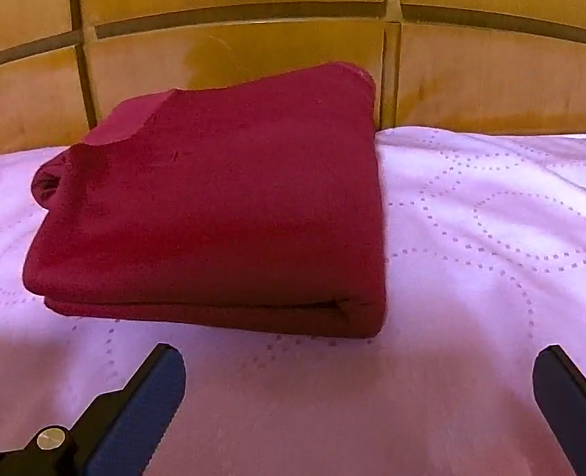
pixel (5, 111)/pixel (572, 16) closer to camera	pixel (572, 16)
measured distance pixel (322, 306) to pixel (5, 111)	57 centimetres
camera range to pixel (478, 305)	20 centimetres
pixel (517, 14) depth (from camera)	37 centimetres
